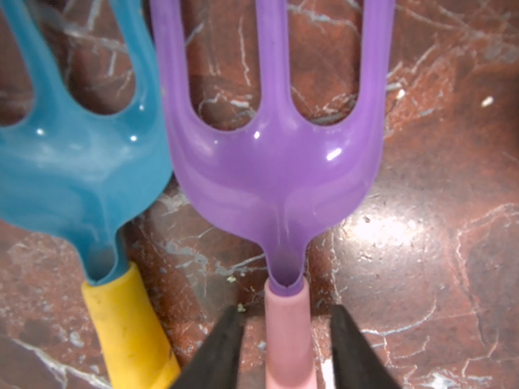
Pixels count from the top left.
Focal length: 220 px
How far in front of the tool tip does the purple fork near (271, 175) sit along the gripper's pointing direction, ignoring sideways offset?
0.5 cm
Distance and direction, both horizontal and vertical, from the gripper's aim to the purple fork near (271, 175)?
0.5 cm to the left; 6.0 cm up
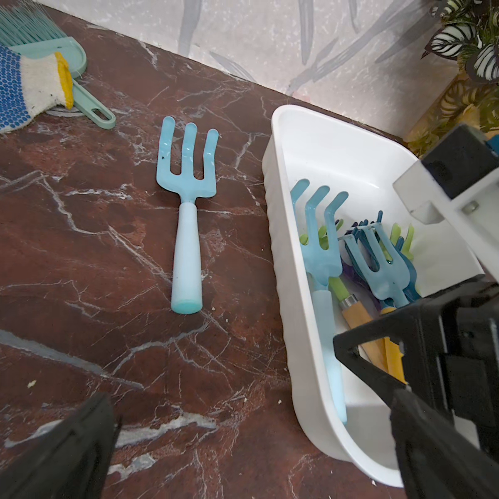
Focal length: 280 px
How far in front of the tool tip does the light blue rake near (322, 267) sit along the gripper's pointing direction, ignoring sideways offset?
17.6 cm
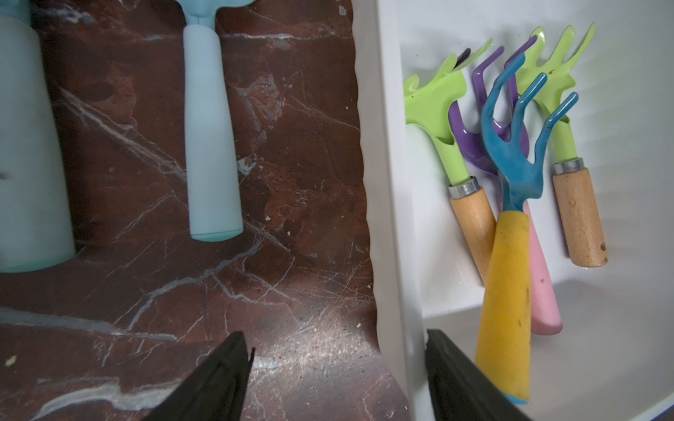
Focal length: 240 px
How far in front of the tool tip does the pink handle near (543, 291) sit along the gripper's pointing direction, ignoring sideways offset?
7.1 cm
